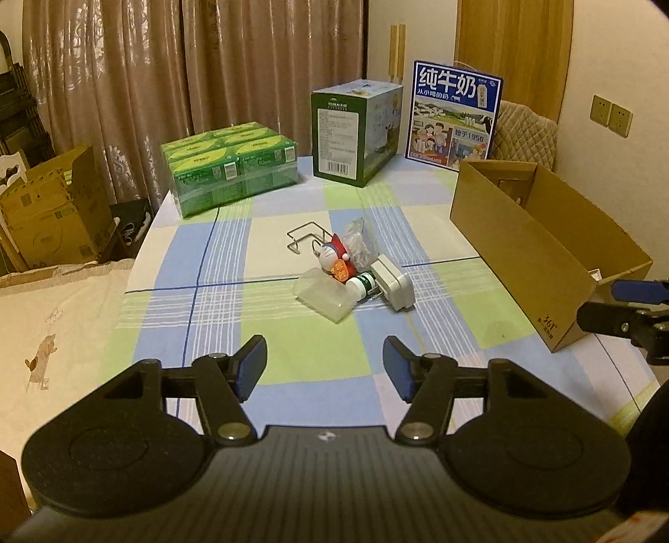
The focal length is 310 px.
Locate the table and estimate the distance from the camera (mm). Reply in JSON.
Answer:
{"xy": [293, 355], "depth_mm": 355}

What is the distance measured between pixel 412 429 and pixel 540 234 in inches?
15.42

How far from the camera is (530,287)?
0.376 metres

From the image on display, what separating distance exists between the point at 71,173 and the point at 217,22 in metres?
0.935

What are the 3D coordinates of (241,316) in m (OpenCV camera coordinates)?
(-0.113, 0.068, 0.400)

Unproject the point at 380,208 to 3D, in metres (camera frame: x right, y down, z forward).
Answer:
(0.108, -0.115, 0.611)

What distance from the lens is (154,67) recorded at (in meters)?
1.134

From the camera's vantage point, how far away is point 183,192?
1.765 feet

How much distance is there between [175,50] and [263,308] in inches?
55.77

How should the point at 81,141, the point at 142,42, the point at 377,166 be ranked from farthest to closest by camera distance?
the point at 81,141 > the point at 142,42 > the point at 377,166

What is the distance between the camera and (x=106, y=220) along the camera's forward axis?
1079 mm

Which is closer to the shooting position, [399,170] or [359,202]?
[359,202]

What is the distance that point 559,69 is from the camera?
0.684 m

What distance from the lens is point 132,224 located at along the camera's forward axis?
133.3cm

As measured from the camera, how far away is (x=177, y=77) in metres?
1.186

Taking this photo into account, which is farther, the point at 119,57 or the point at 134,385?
the point at 119,57

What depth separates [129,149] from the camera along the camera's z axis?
1.380 m

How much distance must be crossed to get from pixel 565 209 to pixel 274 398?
0.610 meters
